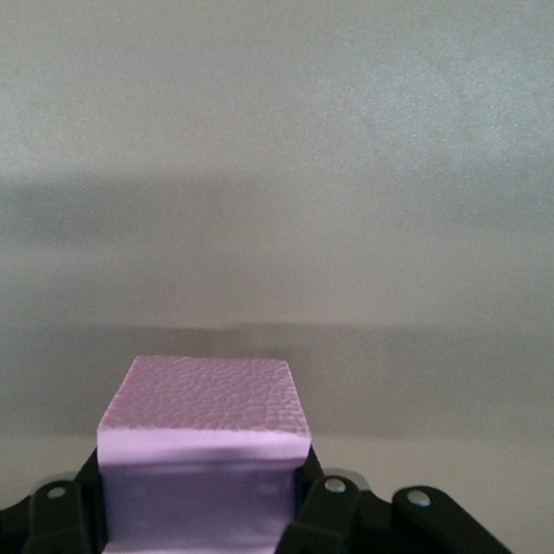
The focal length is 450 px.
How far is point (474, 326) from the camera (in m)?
0.222
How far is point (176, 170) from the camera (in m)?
0.213
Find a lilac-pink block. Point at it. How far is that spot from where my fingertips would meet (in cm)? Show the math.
Where the fingertips would meet: pixel (207, 441), depth ≈ 16.4 cm
Lilac-pink block: pixel (204, 438), depth ≈ 12.0 cm
Ahead = object depth - fingertip depth = 12.0 - 16.4 = -4.4 cm
Right of the fingertips ≈ 0.2 cm
Down from the fingertips ≈ -1.7 cm
Total distance = √(ahead² + right² + down²) = √((-4.4)² + 0.2² + (-1.7)²) = 4.7 cm
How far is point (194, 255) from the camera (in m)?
0.223
